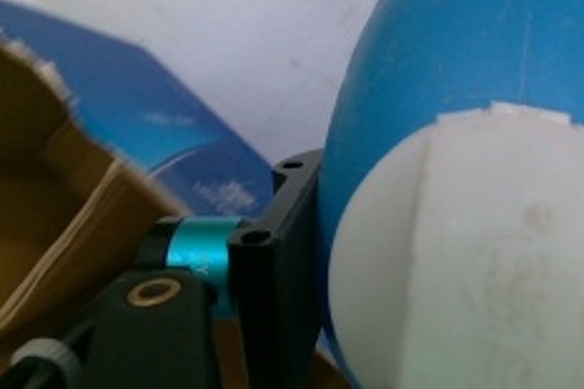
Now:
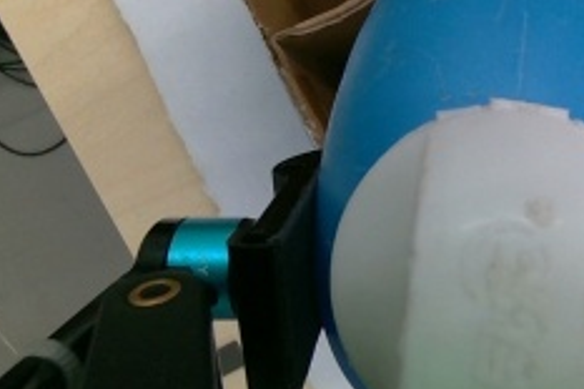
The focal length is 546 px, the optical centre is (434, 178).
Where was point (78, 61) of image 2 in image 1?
out of view
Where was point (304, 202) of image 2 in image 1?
on the gripper
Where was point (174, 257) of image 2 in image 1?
on the gripper
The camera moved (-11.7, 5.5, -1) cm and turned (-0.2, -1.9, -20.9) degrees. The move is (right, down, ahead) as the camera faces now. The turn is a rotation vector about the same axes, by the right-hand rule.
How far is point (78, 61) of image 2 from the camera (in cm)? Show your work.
In image 1: out of view, so can't triangulate
Depth ≈ 39.4 cm
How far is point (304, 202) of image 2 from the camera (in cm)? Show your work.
In image 1: it moves with the camera, so can't triangulate
Depth ≈ 8.9 cm
